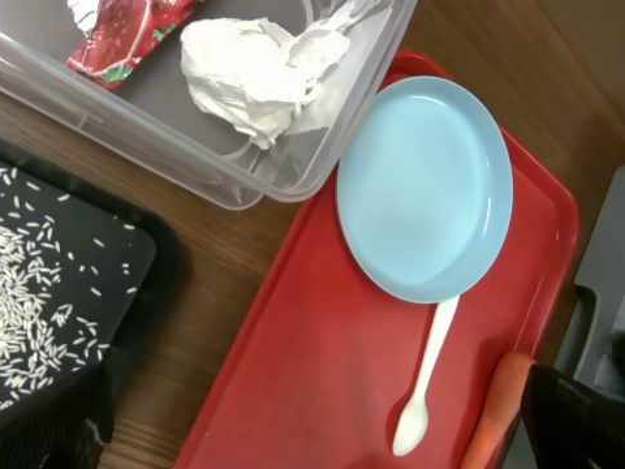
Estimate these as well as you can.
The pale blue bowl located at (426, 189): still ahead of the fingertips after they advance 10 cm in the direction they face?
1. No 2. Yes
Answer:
2.
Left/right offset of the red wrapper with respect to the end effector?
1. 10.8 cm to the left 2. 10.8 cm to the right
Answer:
1.
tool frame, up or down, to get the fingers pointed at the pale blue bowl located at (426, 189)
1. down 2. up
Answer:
1.
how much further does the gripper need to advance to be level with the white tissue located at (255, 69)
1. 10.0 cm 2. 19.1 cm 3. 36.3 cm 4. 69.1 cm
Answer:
2.
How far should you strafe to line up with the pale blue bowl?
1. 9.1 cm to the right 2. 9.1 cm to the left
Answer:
1.
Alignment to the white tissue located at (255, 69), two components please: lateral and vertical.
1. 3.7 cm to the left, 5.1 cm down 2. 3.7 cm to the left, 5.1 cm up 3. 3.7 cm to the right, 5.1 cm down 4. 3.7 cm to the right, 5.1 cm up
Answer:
2.
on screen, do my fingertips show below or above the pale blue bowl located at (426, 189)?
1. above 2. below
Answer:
2.
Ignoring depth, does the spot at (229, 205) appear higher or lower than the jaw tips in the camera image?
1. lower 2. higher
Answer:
2.
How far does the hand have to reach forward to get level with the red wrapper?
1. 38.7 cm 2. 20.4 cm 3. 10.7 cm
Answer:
2.
